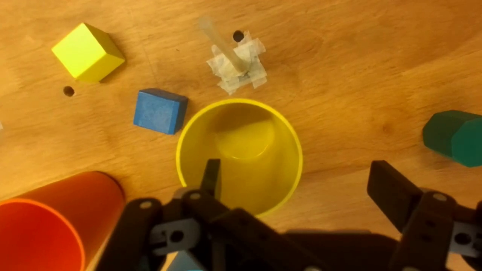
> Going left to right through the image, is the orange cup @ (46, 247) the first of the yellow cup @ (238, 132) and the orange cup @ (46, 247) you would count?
yes
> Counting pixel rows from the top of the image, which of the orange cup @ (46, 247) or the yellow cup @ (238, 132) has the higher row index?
the orange cup
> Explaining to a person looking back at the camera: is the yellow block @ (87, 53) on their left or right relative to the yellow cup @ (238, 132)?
right
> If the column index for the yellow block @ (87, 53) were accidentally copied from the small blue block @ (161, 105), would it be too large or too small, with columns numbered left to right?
too large
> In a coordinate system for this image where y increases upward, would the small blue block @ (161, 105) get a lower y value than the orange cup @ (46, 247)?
no
